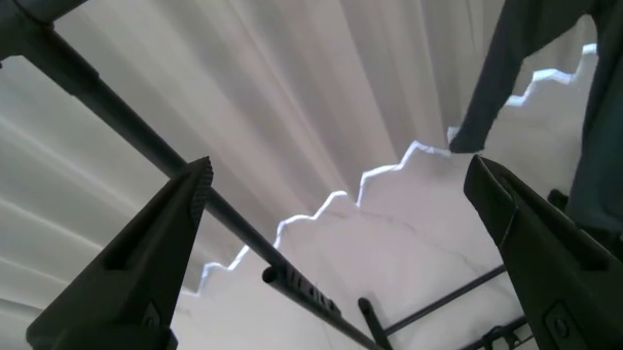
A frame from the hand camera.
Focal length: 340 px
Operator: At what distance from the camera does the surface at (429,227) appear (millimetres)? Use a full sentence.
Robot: Measured from the camera, the surface at (429,227) is 1208 millimeters away.
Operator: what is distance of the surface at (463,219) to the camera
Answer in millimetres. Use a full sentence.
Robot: The camera sees the surface at (463,219) at a depth of 1176 millimeters.
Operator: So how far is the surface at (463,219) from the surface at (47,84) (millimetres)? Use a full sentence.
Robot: The real-world distance between the surface at (463,219) and the surface at (47,84) is approximately 1280 millimeters.
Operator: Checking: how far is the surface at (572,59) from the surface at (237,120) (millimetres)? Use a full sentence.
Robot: The estimated distance from the surface at (237,120) to the surface at (572,59) is 1319 millimeters.
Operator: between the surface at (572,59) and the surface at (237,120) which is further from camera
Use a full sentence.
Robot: Of the two, the surface at (572,59) and the surface at (237,120), the farther is the surface at (572,59).
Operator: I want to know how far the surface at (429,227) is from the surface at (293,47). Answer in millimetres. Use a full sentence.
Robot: The surface at (293,47) lies at a distance from the surface at (429,227) of about 774 millimeters.
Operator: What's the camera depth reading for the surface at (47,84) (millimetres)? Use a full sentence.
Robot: From the viewpoint of this photo, the surface at (47,84) is 791 millimeters away.
